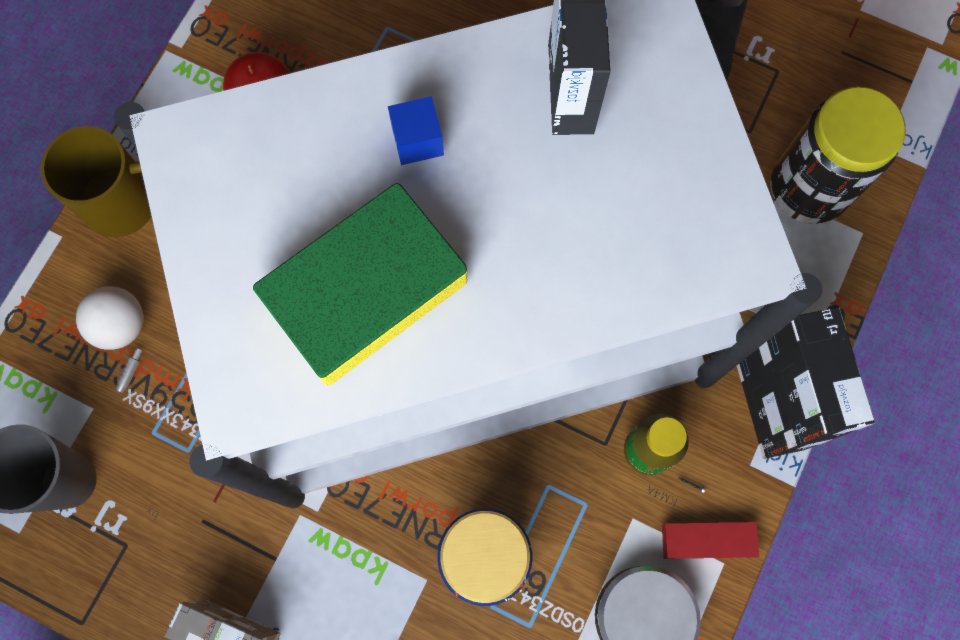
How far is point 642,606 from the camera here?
0.823m

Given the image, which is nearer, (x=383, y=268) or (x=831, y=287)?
(x=383, y=268)

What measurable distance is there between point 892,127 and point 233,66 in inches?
22.95

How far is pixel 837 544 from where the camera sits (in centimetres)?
165.1

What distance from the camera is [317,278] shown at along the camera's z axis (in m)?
0.594

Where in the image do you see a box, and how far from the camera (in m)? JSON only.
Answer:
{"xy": [805, 385], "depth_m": 0.747}

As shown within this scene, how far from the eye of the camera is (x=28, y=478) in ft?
2.808

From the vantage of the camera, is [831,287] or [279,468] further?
[831,287]

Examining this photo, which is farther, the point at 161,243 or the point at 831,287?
the point at 831,287

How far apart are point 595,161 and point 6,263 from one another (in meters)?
1.453

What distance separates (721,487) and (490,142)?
0.409 metres

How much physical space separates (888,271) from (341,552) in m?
1.271

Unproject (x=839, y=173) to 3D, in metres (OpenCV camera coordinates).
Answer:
(0.300, -0.122, 0.829)

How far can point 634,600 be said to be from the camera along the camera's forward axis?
82.4 centimetres

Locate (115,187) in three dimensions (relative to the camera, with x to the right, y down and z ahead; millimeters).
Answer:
(-315, -115, 860)

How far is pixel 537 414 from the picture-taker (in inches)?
34.74

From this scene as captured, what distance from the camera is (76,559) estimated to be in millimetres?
866

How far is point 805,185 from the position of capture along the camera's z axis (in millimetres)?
877
